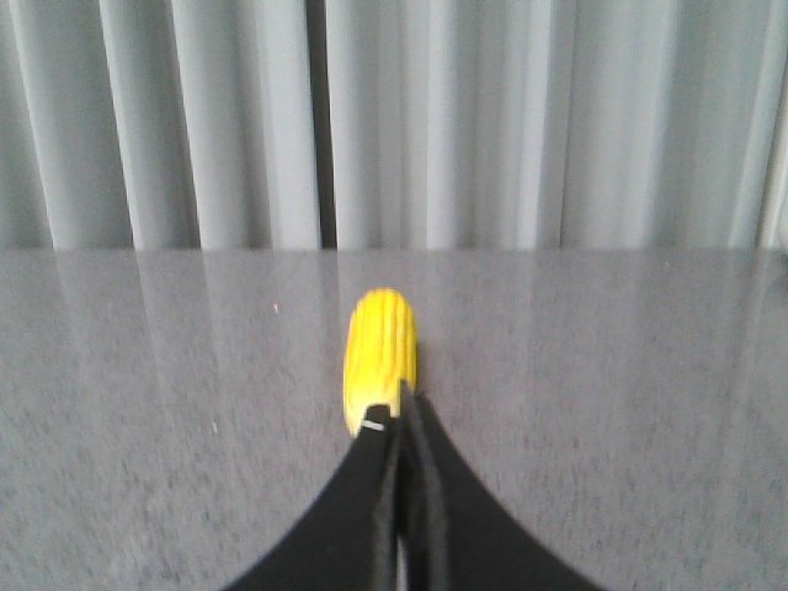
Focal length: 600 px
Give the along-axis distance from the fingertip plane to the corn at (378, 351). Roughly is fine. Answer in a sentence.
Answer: Along the tool axis, the corn at (378, 351) sits beyond the tool tip by 24 centimetres.
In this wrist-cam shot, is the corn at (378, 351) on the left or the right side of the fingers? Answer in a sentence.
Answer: Relative to the gripper, the corn at (378, 351) is on the left.
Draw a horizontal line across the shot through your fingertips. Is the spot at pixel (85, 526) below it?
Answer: Yes.
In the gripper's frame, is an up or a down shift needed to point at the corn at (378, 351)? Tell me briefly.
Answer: You'd move down.
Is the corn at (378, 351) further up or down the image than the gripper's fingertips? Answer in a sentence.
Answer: In the image, the corn at (378, 351) appears further up.
